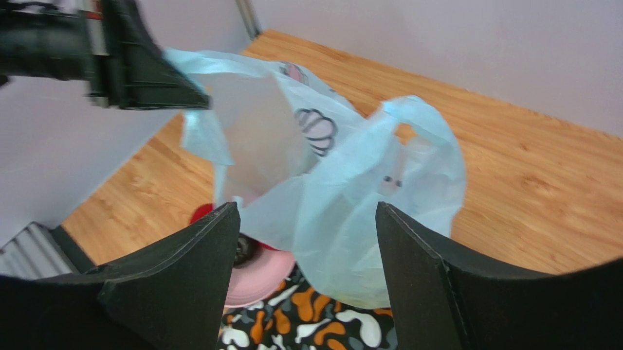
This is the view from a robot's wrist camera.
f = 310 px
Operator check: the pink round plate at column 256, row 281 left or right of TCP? left
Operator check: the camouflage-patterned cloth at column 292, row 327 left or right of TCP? left
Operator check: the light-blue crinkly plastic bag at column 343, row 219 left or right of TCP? right
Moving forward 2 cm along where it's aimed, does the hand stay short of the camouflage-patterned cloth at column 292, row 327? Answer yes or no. yes
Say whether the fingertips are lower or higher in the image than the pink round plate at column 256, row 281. higher
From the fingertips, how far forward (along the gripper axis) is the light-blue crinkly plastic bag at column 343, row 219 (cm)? about 8.6 cm
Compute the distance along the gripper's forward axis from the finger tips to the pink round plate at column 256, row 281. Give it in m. about 0.107 m
